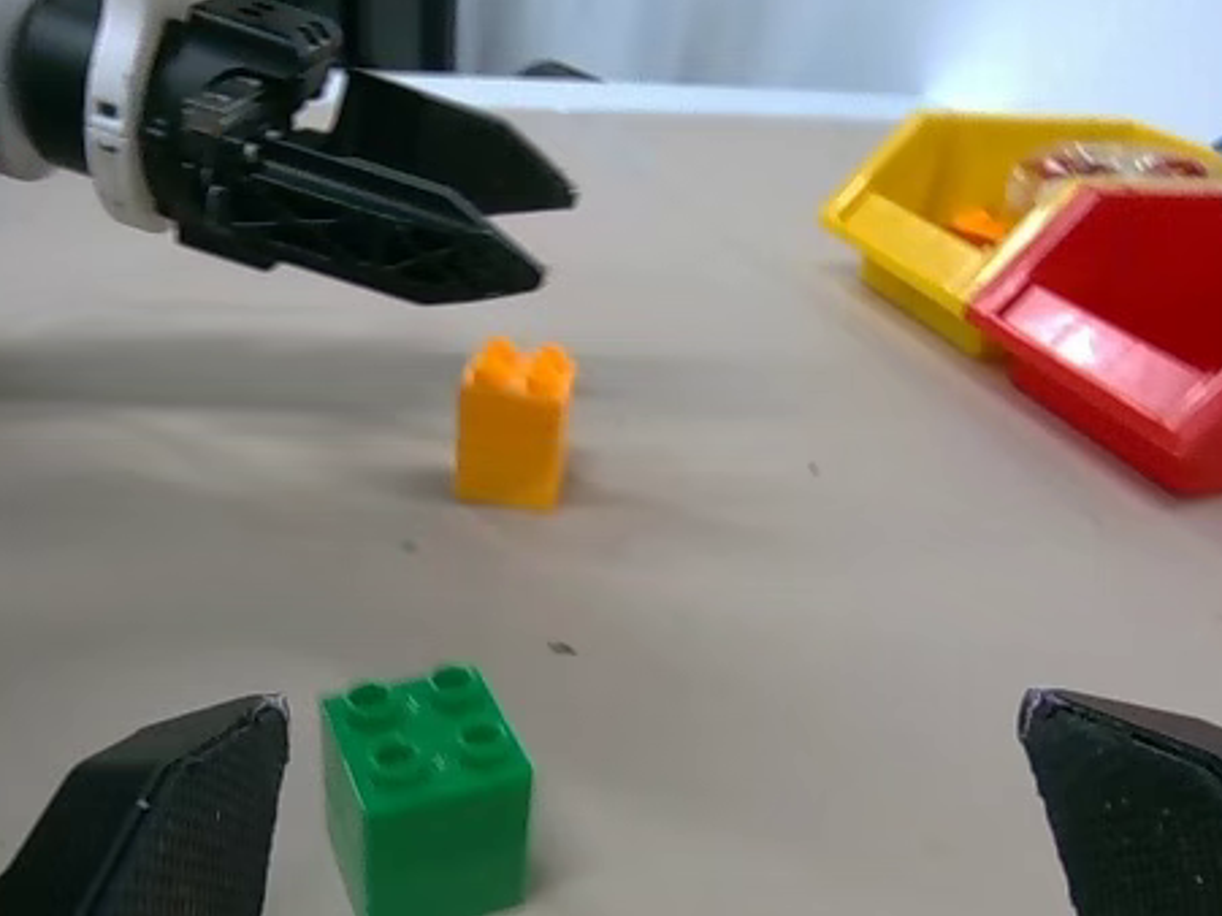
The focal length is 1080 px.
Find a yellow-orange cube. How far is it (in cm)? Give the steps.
Pixel: (510, 448)
Edge pixels: (503, 506), (521, 352)
Apparent size = √((521 − 503)² + (506 − 352)²) = 155 px
Physical size ≈ 4.4 cm
Depth = focal length × physical size / apparent size = 1080 × 4.4 / 155 = 30.7 cm
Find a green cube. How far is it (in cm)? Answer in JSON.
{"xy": [426, 773], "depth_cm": 18.1}
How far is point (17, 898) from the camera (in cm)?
6.6
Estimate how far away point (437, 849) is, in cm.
18.5
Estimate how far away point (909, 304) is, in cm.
49.2
